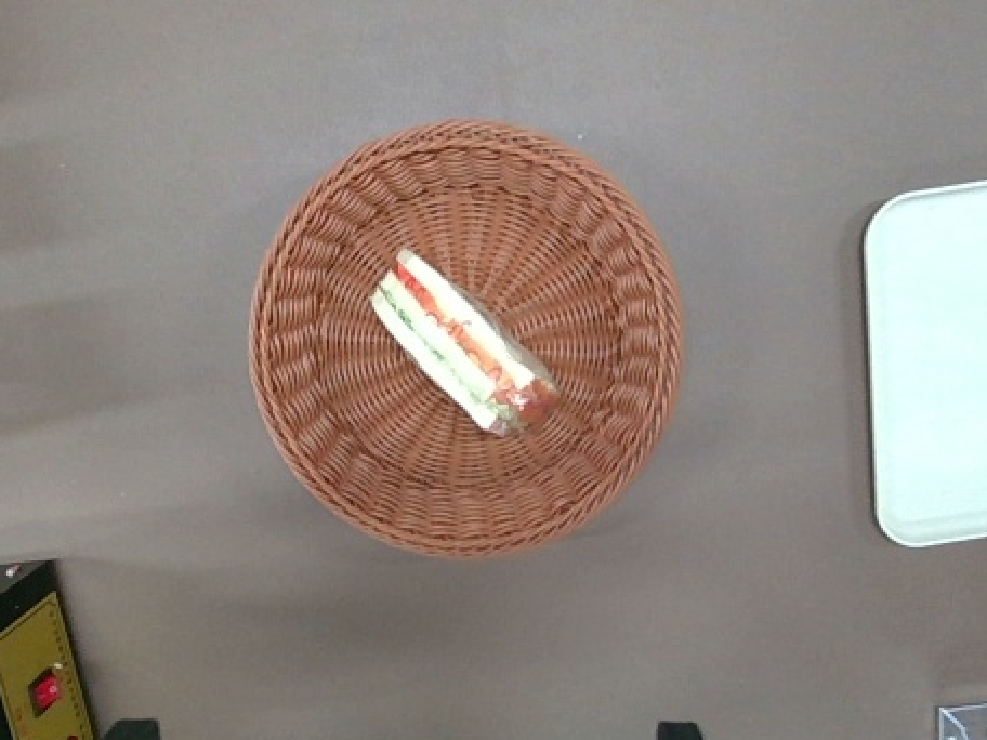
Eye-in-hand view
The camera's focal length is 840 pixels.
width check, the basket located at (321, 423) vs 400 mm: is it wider no
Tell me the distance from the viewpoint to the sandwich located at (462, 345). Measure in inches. Its depth is about 20.6 in.
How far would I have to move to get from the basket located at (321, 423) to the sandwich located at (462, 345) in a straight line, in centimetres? I get 14.4 cm.
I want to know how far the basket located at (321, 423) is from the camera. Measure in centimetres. 61.1 cm or so.
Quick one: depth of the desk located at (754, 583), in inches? The camera is 26.2 in from the desk located at (754, 583).
